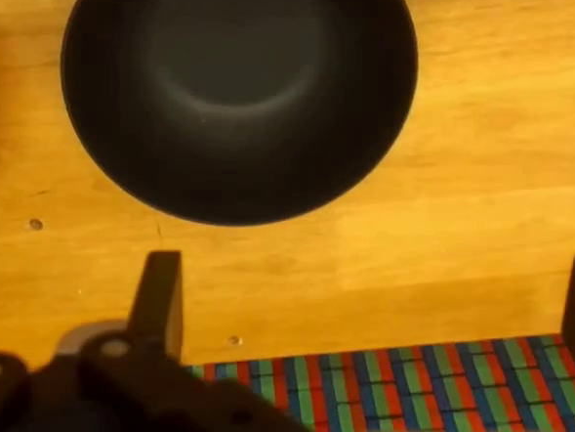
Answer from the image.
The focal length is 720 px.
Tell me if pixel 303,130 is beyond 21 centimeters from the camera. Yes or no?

Yes.

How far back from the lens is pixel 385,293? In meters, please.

0.534 meters.

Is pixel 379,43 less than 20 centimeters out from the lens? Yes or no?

No.

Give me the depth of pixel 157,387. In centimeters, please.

10.2 centimeters.

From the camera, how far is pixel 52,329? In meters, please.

0.528 meters.

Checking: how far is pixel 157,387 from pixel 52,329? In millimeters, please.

458 millimeters.

